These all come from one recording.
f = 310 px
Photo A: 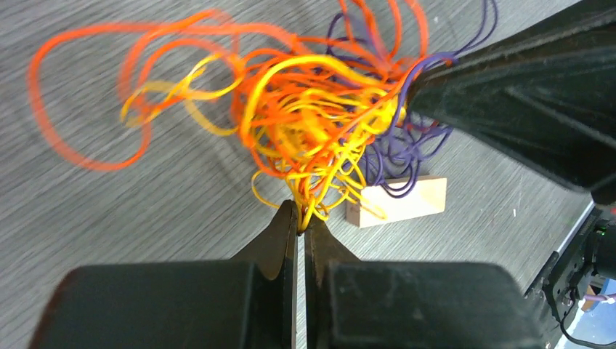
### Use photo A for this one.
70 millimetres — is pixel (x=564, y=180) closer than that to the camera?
No

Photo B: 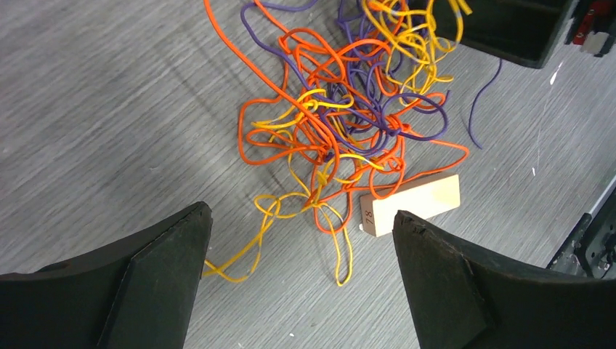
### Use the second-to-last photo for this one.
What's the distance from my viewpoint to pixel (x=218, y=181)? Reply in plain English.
That's 153 millimetres.

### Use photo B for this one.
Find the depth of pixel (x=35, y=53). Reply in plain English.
Around 129 millimetres.

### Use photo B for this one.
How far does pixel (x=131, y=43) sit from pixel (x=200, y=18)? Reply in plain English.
Just about 35 millimetres.

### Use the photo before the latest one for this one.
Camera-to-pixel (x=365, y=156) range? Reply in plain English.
It's roughly 185 millimetres from the lens.

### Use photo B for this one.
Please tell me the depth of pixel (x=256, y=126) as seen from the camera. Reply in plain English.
It's roughly 170 millimetres from the lens.

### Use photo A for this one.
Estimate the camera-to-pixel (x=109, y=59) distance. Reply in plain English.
124 millimetres.

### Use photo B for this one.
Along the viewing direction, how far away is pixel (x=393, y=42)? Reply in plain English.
Roughly 175 millimetres.

